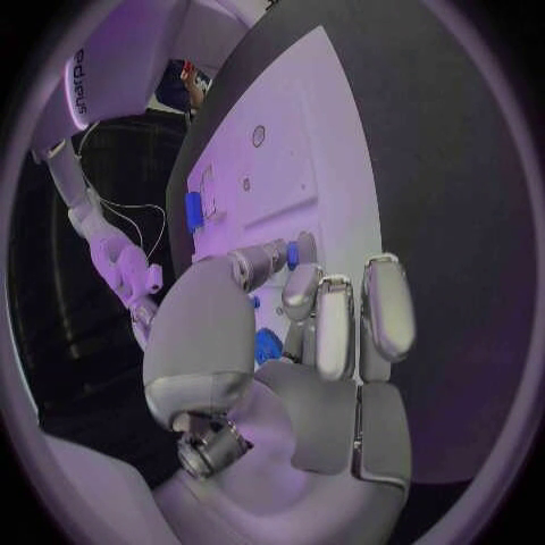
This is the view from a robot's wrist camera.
For the log: distance between point x=258, y=172 and point x=329, y=120? (in metres) Tell me briefly. Going straight from point x=258, y=172 to point x=329, y=120 covers 0.092 m.
How far is point x=393, y=208 from where the picture was taken? (in metres) Tell me briefly. In this image, the depth of point x=393, y=208 is roughly 0.092 m.
Need depth of point x=387, y=243 from the camera. (in metres) Tell me briefly. Point x=387, y=243 is at a depth of 0.100 m.
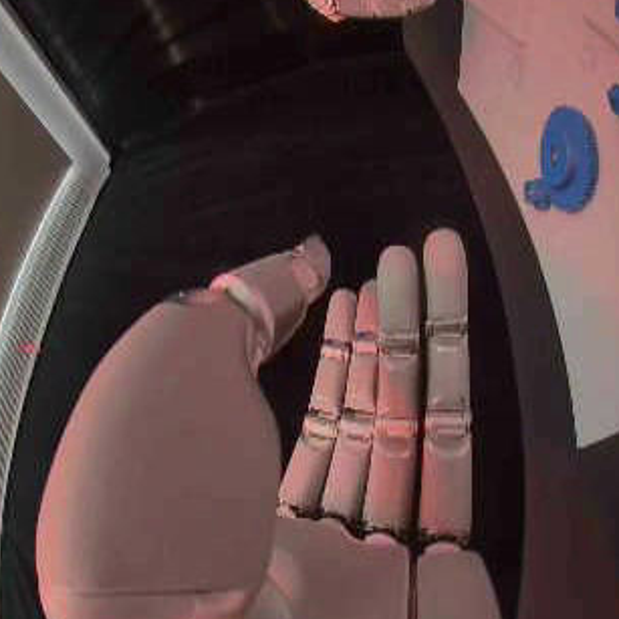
For the log: distance between point x=65, y=228 and point x=293, y=115? (in metres) Tell me briefly. Going straight from point x=65, y=228 to point x=293, y=115 covers 1.387 m.
How far is point x=200, y=168 from where the picture was taken? (in metres) Tell me briefly. In this image, the depth of point x=200, y=168 is roughly 1.099 m.
Need depth of point x=293, y=115 from the camera. (in metres) Tell me briefly. Point x=293, y=115 is at a depth of 1.057 m.
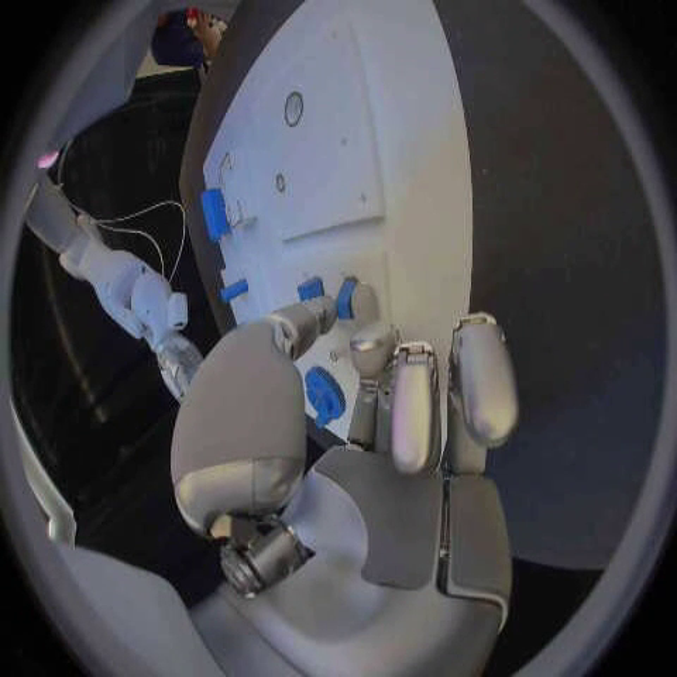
For the log: distance between point x=392, y=182 and point x=254, y=215? (in metres) Tell me briefly. Going straight from point x=392, y=182 to point x=254, y=215 covers 0.161 m.
How far is point x=481, y=295 from where the picture was taken? (in metres) Tell me briefly. In this image, the depth of point x=481, y=295 is roughly 0.088 m.
Need depth of point x=257, y=184 from the camera. (in metres) Tell me briefly. Point x=257, y=184 is at a depth of 0.156 m.
